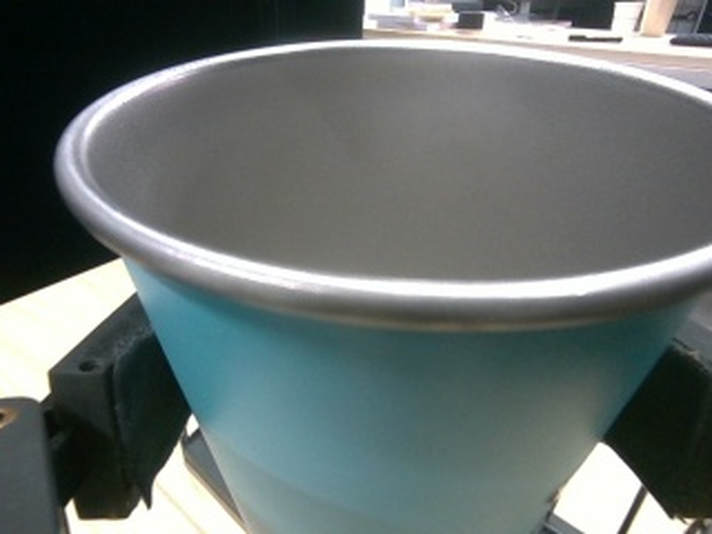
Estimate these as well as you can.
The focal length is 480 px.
camera-to-pixel <67, 426> distance: 66 mm
pixel <96, 314> depth from viewpoint: 413 mm
pixel <337, 221> range from camera: 123 mm
pixel <483, 23> camera distance: 1676 mm
distance camera to pixel <359, 203>: 123 mm
pixel <410, 245> camera distance: 125 mm
